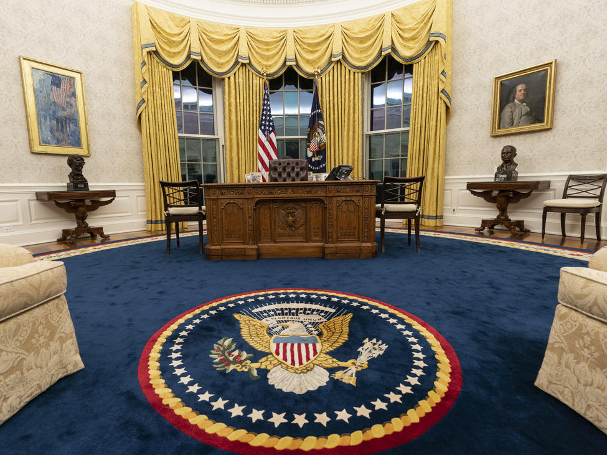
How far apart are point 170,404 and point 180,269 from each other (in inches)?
77.5

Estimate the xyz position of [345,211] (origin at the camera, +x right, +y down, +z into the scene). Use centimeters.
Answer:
(46, -17, 331)

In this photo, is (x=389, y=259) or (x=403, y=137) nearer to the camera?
(x=389, y=259)

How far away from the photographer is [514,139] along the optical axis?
185 inches

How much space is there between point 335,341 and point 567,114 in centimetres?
482

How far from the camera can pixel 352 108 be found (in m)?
5.73

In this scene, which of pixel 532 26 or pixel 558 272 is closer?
pixel 558 272

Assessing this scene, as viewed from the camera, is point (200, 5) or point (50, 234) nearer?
point (50, 234)

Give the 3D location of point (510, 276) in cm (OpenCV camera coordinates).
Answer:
(175, 42, 256)

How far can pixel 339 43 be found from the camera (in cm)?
561

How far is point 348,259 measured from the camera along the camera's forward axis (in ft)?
10.8

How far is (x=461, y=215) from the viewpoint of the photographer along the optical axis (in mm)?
5396

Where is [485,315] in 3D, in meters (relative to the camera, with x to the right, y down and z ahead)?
(1.11, 0.53, 1.84)

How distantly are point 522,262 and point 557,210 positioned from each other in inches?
56.1

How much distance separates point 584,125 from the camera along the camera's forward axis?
403cm

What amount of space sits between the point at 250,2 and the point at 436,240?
545 centimetres

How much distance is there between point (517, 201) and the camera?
179 inches

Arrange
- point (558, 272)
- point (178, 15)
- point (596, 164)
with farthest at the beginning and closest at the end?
point (178, 15) > point (596, 164) > point (558, 272)

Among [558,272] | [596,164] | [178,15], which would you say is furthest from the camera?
[178,15]

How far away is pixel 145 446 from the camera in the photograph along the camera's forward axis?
3.11 ft

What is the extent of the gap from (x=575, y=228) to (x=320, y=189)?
3.72 m

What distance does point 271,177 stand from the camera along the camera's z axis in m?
3.96

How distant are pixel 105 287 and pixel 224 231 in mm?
1245
